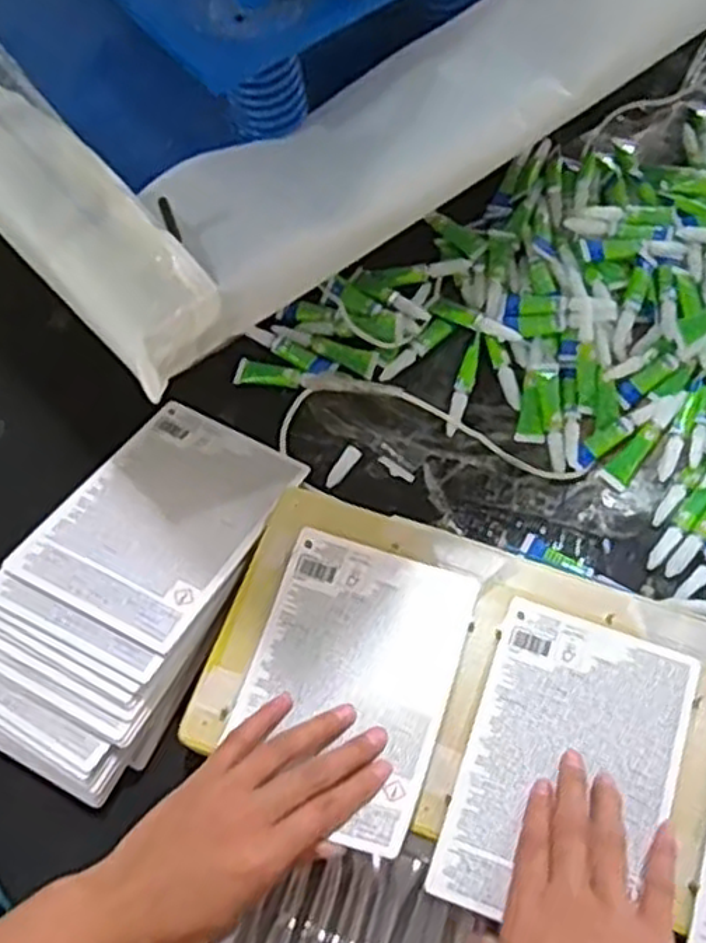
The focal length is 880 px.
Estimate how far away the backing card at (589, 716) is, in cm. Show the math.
Opposite edges: (587, 620), (496, 920)
Real span ≈ 17.4 cm
Apparent span = √((587 − 496)² + (920 − 620)²) = 313 px
Depth = focal length × real span / apparent span = 880 × 17.4 / 313 = 48.9 cm
